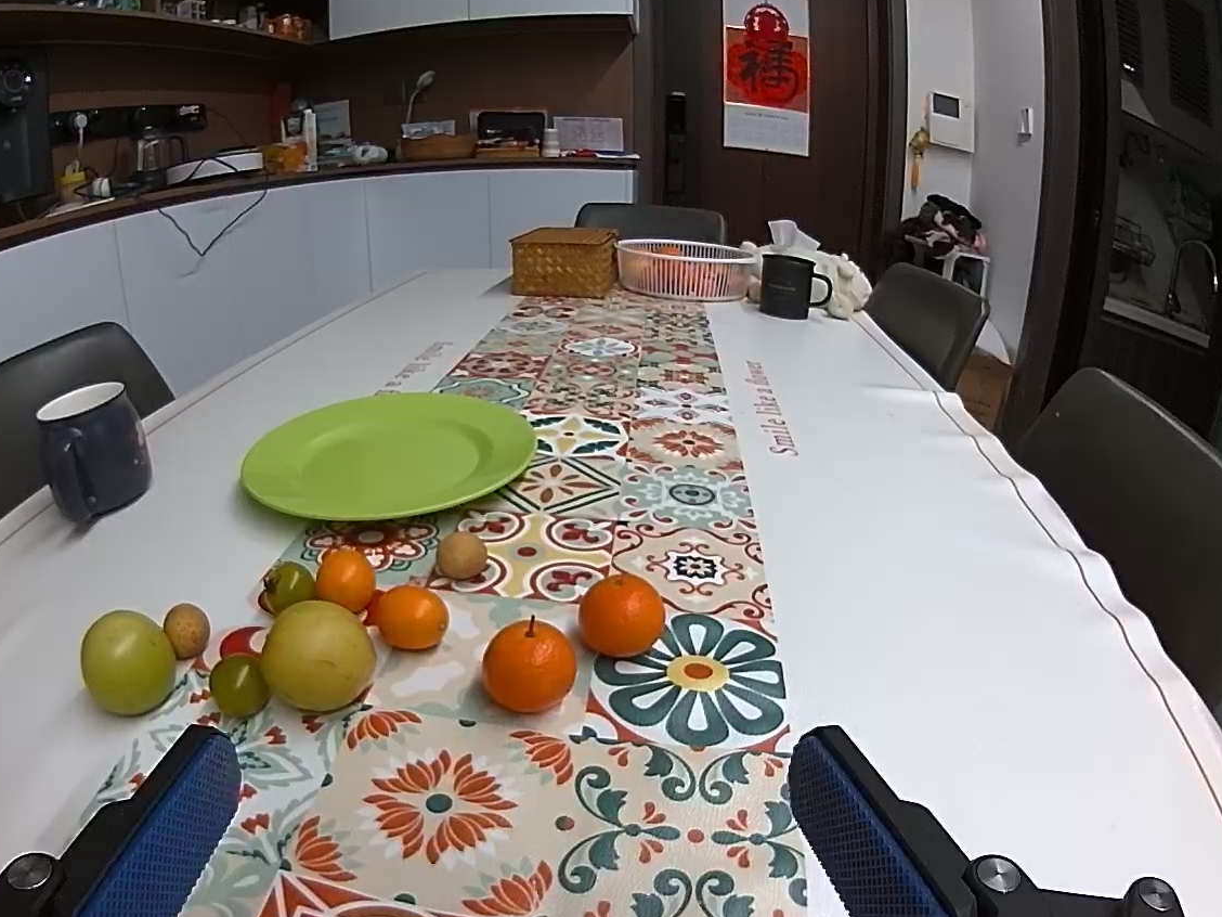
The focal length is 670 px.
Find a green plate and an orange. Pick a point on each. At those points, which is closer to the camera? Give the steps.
Green plate: pixel (411, 452), depth ≈ 51.2 cm
Orange: pixel (532, 662), depth ≈ 27.4 cm
Compare the depths: 27.4 < 51.2
Answer: orange
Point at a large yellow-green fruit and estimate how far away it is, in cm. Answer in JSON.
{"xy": [128, 657], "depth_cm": 26.6}
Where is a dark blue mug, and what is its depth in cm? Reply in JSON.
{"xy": [92, 433], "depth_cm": 42.0}
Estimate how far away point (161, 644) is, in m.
0.282
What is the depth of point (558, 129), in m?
2.039
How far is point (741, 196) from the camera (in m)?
2.210
